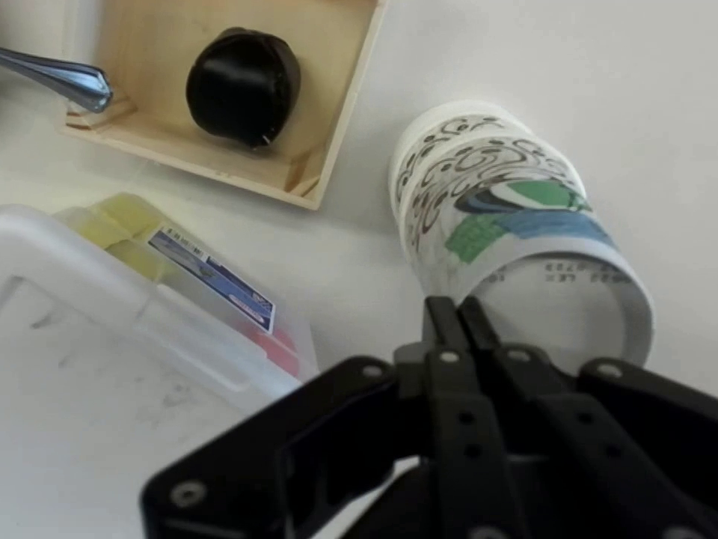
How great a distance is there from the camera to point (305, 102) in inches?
12.48

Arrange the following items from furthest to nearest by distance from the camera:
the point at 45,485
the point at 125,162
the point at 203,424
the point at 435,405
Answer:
the point at 125,162 > the point at 45,485 > the point at 203,424 > the point at 435,405

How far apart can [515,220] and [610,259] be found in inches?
1.15

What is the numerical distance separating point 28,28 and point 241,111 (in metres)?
0.14

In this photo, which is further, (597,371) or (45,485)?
(45,485)

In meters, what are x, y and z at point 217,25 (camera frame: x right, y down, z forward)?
(-0.077, -0.133, 0.298)

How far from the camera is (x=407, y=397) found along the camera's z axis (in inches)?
4.81

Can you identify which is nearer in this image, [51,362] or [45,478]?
[51,362]

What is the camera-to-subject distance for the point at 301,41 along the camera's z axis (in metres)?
0.30

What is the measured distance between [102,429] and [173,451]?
38 mm

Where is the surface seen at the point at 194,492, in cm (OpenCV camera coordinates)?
(-2.6, 3.5, 8.5)

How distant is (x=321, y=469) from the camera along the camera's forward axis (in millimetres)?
107

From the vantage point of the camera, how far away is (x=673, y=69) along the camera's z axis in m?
0.32

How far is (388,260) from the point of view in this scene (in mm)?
371

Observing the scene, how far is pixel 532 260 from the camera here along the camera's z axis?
161 mm

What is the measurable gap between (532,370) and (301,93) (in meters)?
0.24

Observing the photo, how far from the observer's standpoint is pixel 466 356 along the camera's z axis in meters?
0.13

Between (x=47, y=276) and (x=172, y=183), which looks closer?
(x=47, y=276)

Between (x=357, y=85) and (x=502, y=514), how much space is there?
8.75 inches

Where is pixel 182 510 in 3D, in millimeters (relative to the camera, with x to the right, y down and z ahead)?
(-26, 36, 81)

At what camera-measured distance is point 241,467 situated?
0.09 meters

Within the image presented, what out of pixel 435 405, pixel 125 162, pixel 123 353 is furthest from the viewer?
pixel 125 162

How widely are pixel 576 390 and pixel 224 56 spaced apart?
218 mm
